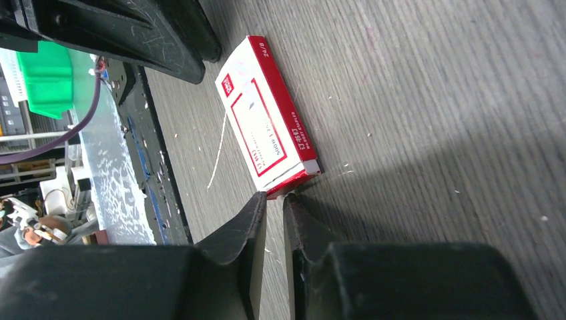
What's the camera's distance to the staple box located at column 273, row 141? Reply in plain English. -> 13.5cm, roughly.
